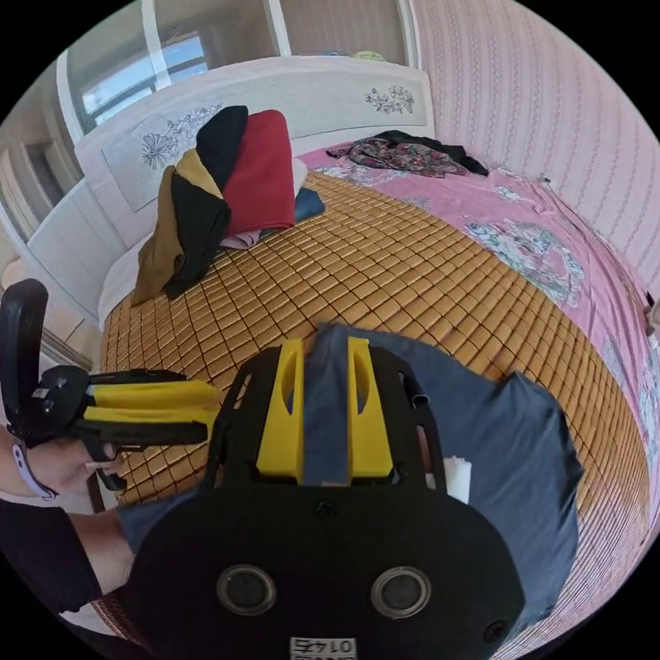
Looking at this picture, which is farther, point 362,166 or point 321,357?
point 362,166

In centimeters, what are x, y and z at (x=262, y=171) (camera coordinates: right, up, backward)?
(-12.3, 29.7, -33.2)

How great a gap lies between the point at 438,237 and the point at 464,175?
0.536 meters

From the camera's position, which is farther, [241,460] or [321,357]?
[321,357]

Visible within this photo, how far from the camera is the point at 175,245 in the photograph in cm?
29.5

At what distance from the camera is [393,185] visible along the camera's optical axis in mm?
521

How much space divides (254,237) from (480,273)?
1.339 ft

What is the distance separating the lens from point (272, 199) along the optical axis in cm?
34.2

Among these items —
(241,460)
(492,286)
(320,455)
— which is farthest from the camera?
(492,286)

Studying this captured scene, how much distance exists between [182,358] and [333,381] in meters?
0.218

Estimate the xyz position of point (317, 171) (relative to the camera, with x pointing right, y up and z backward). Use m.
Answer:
(-0.040, 0.549, -0.636)

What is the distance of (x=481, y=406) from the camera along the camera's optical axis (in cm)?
19.4

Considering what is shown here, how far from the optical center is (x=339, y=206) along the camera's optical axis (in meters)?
0.456

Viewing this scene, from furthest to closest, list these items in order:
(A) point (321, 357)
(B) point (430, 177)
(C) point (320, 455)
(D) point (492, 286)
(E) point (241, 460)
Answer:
(B) point (430, 177), (D) point (492, 286), (A) point (321, 357), (C) point (320, 455), (E) point (241, 460)

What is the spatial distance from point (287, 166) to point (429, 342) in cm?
41.0

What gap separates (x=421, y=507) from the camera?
0.041 meters

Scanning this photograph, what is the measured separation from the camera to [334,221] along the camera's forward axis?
417mm

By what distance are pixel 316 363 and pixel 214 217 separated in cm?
28.5

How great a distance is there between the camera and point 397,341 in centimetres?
24.7

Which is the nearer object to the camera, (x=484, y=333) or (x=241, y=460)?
(x=241, y=460)

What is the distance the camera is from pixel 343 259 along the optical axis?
0.340 meters

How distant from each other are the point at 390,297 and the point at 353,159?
70.2 cm

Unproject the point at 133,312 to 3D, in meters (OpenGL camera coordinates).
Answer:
(-0.415, 0.042, -0.344)
